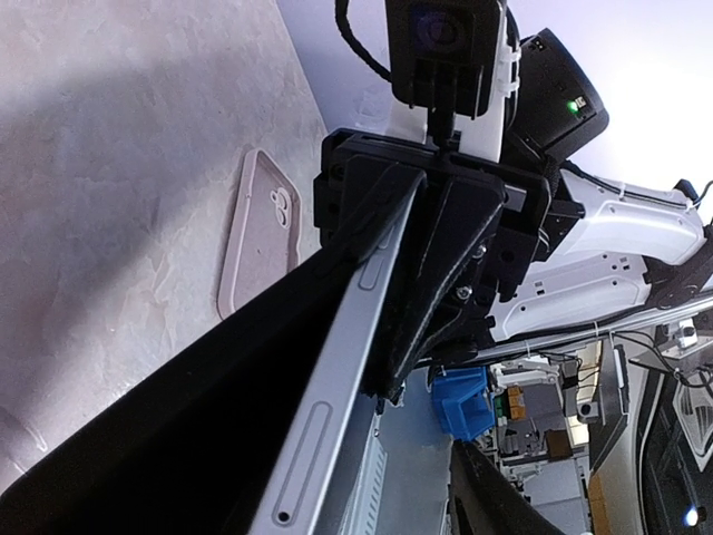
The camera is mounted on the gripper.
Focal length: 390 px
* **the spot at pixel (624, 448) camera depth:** 383.6 cm
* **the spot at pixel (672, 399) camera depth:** 319.3 cm
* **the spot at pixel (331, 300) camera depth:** 7.1 cm
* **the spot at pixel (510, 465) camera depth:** 308.0 cm
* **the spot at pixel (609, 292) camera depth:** 36.6 cm
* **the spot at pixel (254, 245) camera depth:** 28.2 cm
